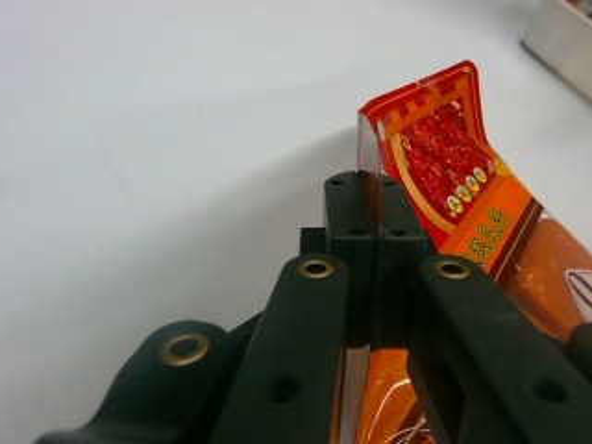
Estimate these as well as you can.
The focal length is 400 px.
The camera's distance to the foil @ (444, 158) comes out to 7 inches.
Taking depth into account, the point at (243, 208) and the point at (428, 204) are 3 inches apart.
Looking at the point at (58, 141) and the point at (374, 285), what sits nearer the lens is the point at (374, 285).
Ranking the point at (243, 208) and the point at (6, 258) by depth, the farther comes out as the point at (243, 208).
